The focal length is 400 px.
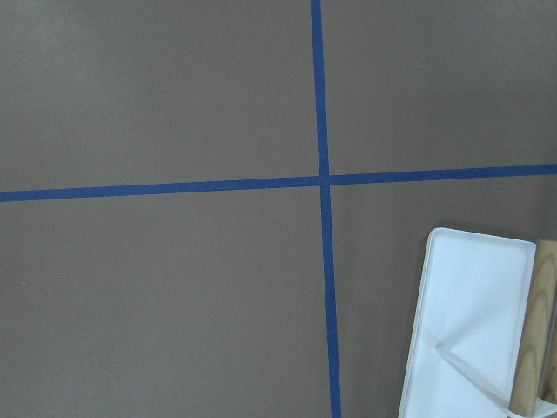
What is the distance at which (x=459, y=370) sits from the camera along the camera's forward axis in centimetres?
35.1

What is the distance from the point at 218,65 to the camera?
15.98 inches

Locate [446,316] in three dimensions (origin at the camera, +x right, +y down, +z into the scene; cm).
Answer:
(16.6, 10.4, 40.1)

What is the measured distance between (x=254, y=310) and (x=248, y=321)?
0.042 feet

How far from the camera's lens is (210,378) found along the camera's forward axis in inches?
16.05

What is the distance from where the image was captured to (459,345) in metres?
0.400

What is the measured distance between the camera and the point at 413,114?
1.324ft

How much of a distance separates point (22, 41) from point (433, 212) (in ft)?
1.476

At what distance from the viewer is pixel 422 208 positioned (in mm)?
404

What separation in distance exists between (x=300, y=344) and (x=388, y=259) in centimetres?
12.2

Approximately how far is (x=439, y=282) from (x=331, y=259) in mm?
109

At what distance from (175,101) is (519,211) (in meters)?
0.360

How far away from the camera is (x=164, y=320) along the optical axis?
408 mm

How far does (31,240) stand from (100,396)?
173 mm

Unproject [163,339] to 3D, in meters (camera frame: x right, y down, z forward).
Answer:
(-0.117, 0.129, 0.408)

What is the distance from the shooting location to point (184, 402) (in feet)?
1.339

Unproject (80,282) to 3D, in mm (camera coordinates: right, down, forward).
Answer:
(-200, 72, 409)

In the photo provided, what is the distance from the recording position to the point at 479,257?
0.400m
